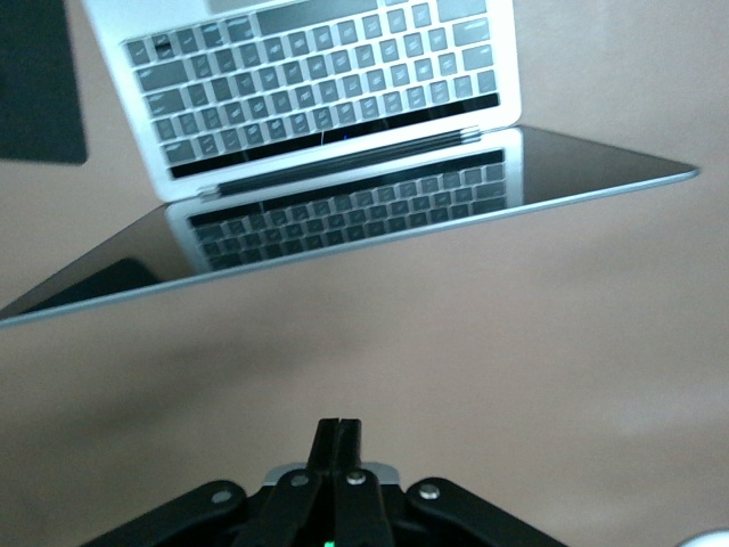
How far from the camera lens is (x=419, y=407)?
450mm

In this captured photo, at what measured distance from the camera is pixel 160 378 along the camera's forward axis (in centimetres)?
42.6

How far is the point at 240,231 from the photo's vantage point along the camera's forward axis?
25.3 cm

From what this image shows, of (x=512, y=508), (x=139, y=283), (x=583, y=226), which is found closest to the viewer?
(x=139, y=283)

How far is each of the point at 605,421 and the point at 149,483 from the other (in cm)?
49.1

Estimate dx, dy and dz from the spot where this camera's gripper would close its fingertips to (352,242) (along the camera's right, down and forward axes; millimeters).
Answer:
(3, -79, 37)

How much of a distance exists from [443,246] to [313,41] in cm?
19.6

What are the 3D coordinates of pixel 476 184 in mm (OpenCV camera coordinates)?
(60, -52, 244)

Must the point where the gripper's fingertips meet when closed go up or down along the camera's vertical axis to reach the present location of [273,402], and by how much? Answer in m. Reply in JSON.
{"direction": "down", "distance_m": 0.062}

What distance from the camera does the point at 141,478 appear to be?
18.27 inches

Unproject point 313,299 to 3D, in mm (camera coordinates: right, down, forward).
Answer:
(-50, 19, 405)

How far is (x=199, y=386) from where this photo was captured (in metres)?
0.431

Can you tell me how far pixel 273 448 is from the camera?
458 mm

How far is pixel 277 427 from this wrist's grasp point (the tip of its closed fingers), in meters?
0.311

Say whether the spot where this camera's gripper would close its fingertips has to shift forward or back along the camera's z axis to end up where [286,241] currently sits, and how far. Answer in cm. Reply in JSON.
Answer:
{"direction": "forward", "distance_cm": 5.7}

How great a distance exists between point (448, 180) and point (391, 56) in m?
0.136

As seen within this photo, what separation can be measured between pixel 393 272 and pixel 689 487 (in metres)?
0.438

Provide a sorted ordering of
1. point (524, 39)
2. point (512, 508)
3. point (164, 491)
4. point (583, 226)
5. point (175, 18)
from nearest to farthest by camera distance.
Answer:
point (175, 18) → point (524, 39) → point (583, 226) → point (164, 491) → point (512, 508)

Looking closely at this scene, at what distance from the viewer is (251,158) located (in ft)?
1.169

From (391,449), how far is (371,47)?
1.250ft

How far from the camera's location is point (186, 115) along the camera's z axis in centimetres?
34.3

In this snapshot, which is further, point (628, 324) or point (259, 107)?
point (628, 324)

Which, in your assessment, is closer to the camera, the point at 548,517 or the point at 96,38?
the point at 96,38

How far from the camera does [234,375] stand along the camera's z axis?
0.428 metres

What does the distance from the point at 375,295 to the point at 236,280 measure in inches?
4.96

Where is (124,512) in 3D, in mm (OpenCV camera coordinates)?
(-266, 256, 478)

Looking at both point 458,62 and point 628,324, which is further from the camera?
point 628,324
